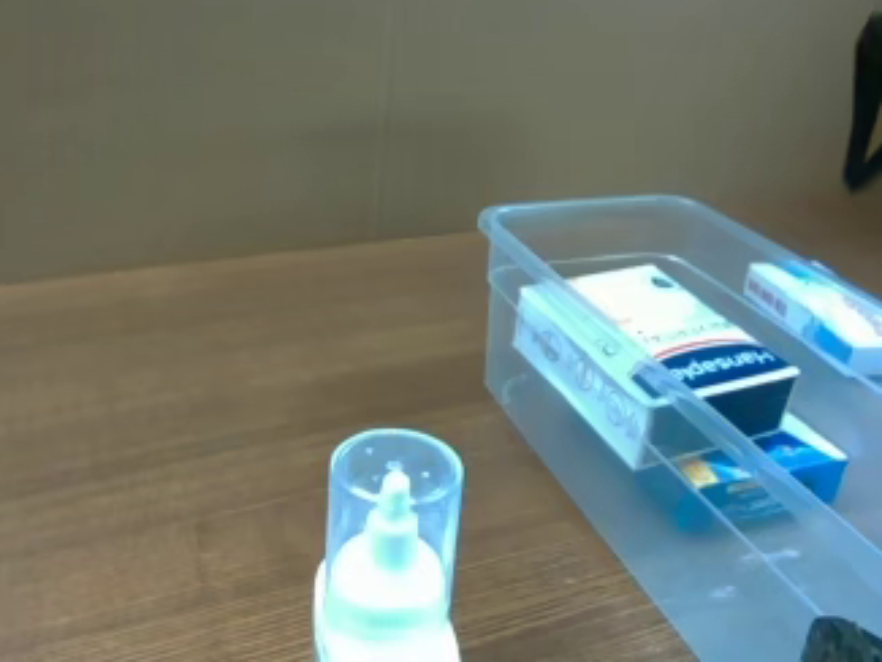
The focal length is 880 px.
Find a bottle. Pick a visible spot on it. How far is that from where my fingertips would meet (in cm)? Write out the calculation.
Where the fingertips would meet: pixel (368, 661), depth: about 9.5 cm
Bottle: pixel (394, 478), depth: about 19.0 cm
Forward = object depth - fingertip depth = 19.0 - 9.5 = 9.5 cm
Right of the fingertips: about 0.5 cm
Down from the fingertips: about -0.6 cm
Total distance = sqrt(forward^2 + right^2 + down^2) = sqrt(9.5^2 + 0.5^2 + (-0.6)^2) = 9.5 cm
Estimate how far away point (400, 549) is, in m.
0.186
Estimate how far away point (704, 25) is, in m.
0.675
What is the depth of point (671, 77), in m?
0.689
